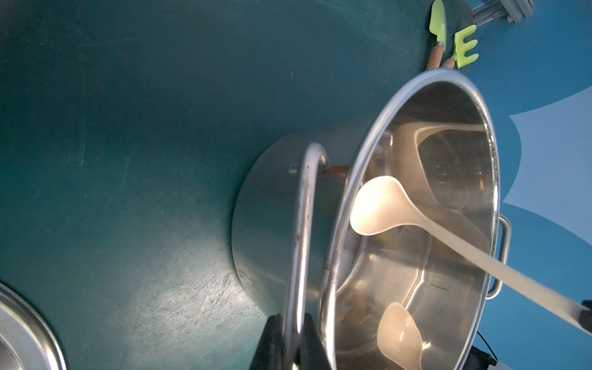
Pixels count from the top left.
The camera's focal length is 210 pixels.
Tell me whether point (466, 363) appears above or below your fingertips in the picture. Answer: below
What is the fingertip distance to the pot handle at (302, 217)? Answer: 4.2 cm
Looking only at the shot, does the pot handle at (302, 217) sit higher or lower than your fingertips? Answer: higher
